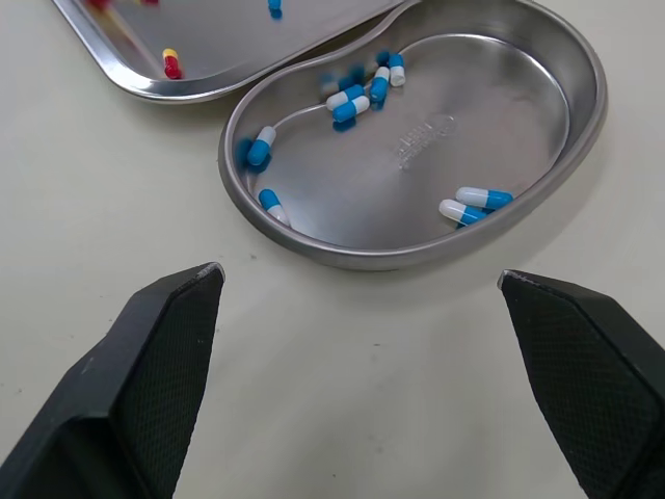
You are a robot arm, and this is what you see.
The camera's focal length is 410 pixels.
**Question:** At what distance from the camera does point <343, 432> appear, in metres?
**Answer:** Estimated at 0.135 metres.

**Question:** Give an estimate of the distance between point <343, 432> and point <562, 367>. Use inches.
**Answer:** About 3.2 inches apart.

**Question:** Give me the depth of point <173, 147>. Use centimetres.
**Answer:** The camera is 20.0 centimetres from point <173, 147>.

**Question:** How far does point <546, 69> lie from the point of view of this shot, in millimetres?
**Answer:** It's 204 millimetres away.

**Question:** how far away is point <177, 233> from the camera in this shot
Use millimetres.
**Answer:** Depth: 177 millimetres.

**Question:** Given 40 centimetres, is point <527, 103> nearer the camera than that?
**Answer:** yes

